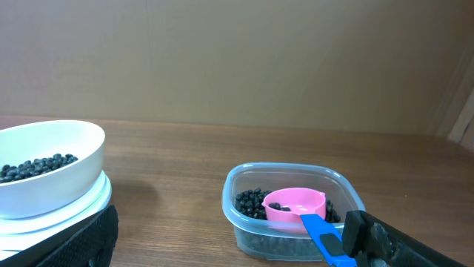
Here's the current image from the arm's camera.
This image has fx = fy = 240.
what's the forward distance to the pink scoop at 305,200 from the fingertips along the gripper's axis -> approx. 18.2 centimetres
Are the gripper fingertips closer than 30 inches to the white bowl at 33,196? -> yes
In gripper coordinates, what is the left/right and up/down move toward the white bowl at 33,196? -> left: 21.6 centimetres; down: 9.6 centimetres
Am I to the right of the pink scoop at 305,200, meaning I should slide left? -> no
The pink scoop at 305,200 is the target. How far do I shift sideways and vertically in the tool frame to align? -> right: 9.3 centimetres; down: 14.3 centimetres
